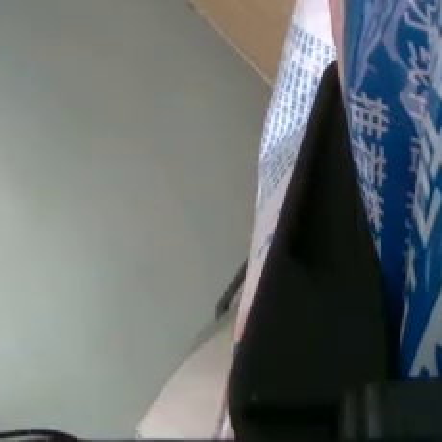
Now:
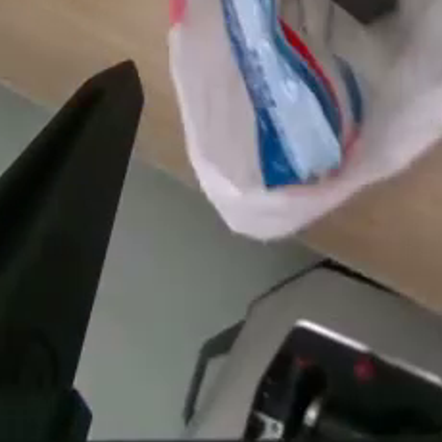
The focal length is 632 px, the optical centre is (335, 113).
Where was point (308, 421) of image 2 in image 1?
hidden
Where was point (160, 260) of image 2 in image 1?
[235, 147]
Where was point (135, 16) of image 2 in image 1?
out of view
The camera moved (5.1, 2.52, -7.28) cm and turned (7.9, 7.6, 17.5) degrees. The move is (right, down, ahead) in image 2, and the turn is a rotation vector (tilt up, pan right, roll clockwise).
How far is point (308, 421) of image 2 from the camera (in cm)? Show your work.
In image 1: hidden, so can't triangulate
Estimated depth: about 99.9 cm
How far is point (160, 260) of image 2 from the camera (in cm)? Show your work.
In image 1: (235, 147)
Lens distortion: small
Without the rotation = (235, 147) rotated by (-7.9, -7.6, -17.5) degrees = (174, 280)
Shift in y = 280 - 260 = 20 px
Pixels from centre = 280 - 113 = 167 px
Depth = (focal length * move down - pixels from centre * move ahead) / shift = (632 * 2.52 - 167 * (-7.28)) / 20 = (1592.64 - (-1215.76)) / 20 = 2808.4 / 20 = 140.4 cm
